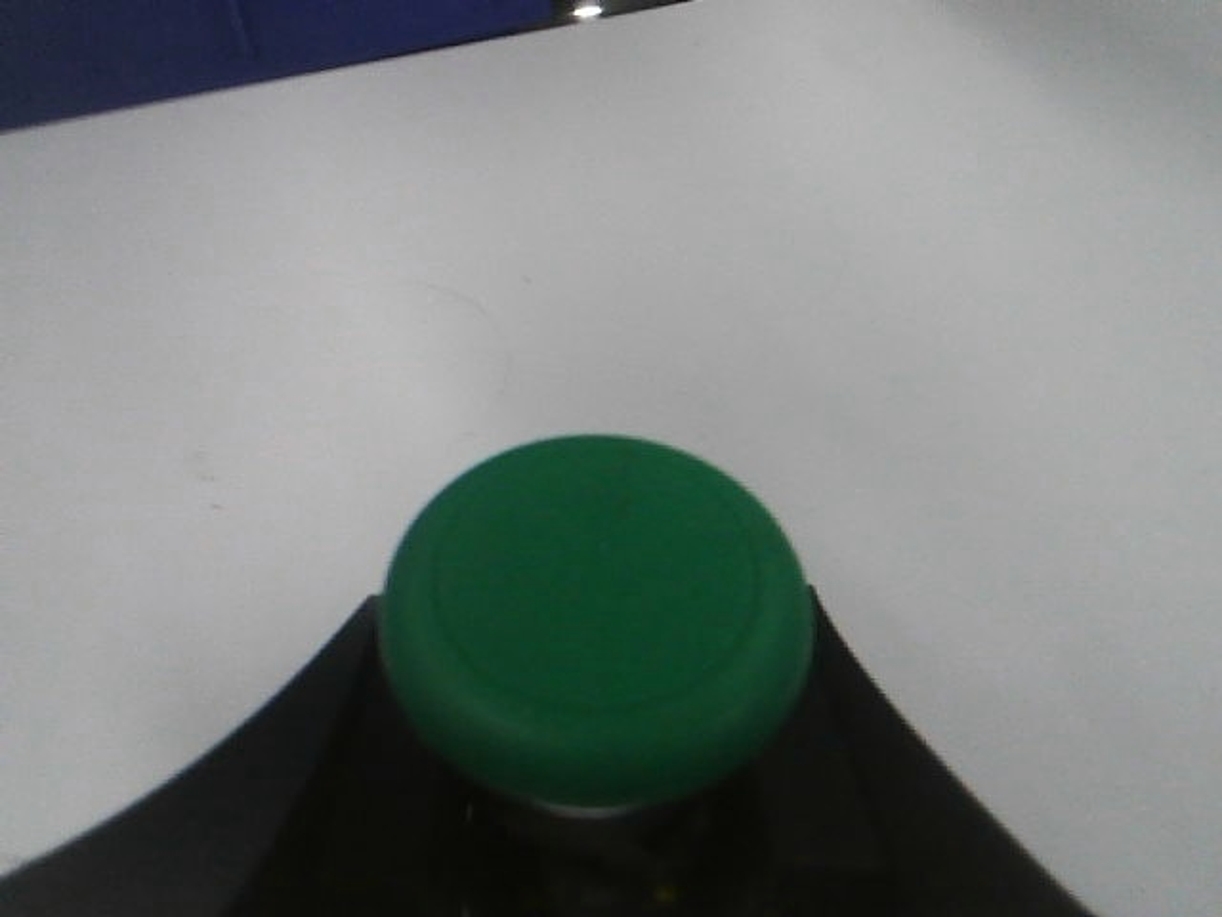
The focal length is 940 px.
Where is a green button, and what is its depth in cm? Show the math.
Position in the image: (596, 606)
Opposite edges: (380, 621), (810, 621)
Size in the image = 810 - 380 = 430 px
Real size ≈ 3.6 cm
Depth = focal length * real size / size in the image = 940 * 3.6 / 430 = 7.9 cm
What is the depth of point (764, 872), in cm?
7.0
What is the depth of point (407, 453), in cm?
21.2
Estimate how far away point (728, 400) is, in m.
0.225
